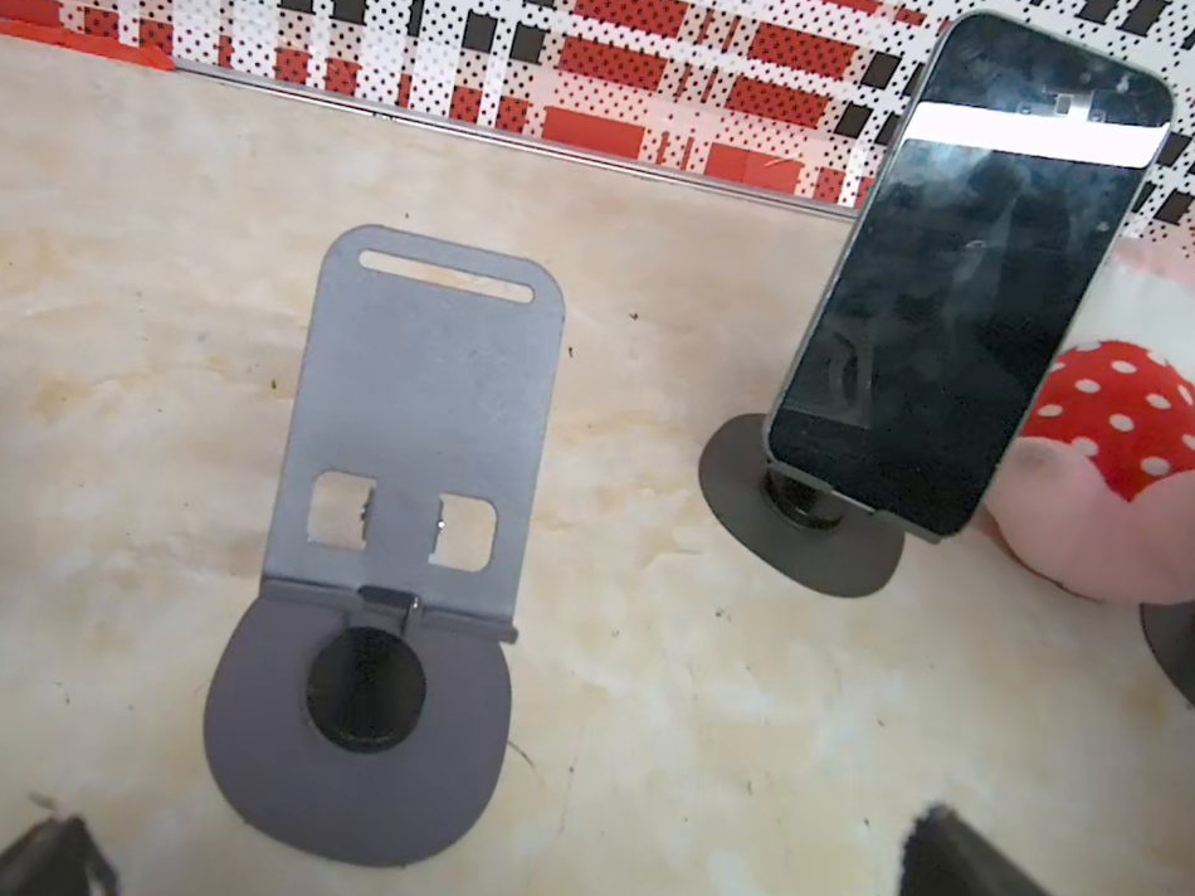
Is the grey stand seen at (356,721) neither right of the centre nor in the exact middle of the photo?
A: yes
B: no
Answer: A
Is the phone lost if only the left half of the frame is kept?
A: yes
B: no
Answer: A
